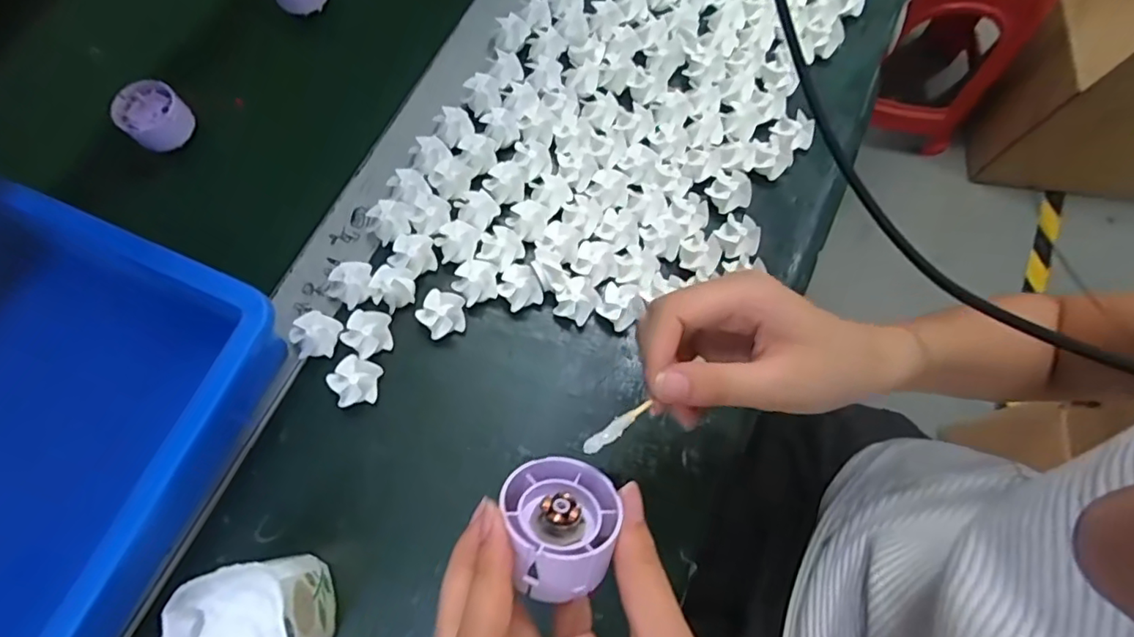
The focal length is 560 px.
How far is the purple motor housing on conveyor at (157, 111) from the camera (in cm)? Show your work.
Edges: (121, 89), (187, 141)
Real size ≈ 6.7 cm
Size in pixels = √((187 - 121)² + (141 - 89)²) = 84 px
Depth = focal length × real size / size in pixels = 560 × 6.7 / 84 = 44.7 cm
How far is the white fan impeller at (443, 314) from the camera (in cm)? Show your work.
Edges: (436, 288), (436, 340)
Real size ≈ 3.8 cm
Size in pixels = 340 - 288 = 52 px
Depth = focal length × real size / size in pixels = 560 × 3.8 / 52 = 40.9 cm
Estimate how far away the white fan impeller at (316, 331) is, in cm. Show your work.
Edges: (289, 329), (343, 329)
Real size ≈ 3.7 cm
Size in pixels = 343 - 289 = 54 px
Depth = focal length × real size / size in pixels = 560 × 3.7 / 54 = 38.4 cm
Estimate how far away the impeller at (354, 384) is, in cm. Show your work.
Edges: (327, 375), (382, 375)
Real size ≈ 3.8 cm
Size in pixels = 382 - 327 = 55 px
Depth = focal length × real size / size in pixels = 560 × 3.8 / 55 = 38.7 cm
